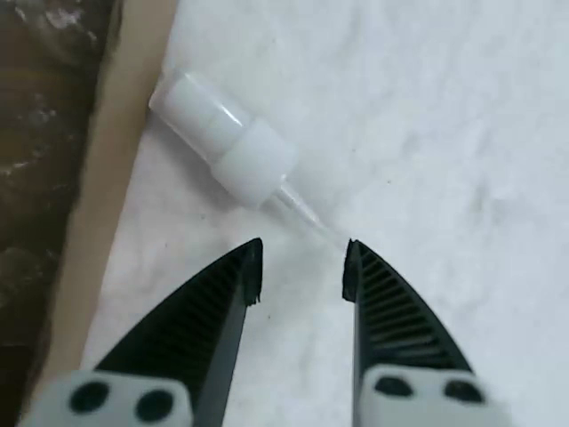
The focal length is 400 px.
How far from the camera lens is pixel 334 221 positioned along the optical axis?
0.464 feet

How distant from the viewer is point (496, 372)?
15.5cm

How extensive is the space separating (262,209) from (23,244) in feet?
0.264

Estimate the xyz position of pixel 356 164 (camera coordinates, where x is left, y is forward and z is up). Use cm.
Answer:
(-2.6, 13.8, 1.5)

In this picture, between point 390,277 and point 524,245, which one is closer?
point 390,277

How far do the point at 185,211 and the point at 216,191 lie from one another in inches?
0.50

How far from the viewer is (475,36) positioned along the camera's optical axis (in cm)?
13.3

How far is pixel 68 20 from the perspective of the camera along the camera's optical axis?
12.3 cm

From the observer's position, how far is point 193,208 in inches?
5.45

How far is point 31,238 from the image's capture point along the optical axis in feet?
0.443

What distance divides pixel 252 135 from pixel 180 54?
0.118 ft

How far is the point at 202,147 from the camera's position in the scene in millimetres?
127

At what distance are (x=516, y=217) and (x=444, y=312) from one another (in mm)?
43

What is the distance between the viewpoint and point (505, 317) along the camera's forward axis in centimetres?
15.1

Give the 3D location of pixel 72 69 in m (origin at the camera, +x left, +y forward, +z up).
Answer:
(0.065, 0.126, 0.043)

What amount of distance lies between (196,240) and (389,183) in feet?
0.229

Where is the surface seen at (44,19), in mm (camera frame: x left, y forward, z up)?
(71, 122, 57)

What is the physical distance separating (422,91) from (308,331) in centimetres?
9.2

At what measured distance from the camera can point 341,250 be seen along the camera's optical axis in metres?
0.143

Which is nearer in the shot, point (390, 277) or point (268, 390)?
point (390, 277)
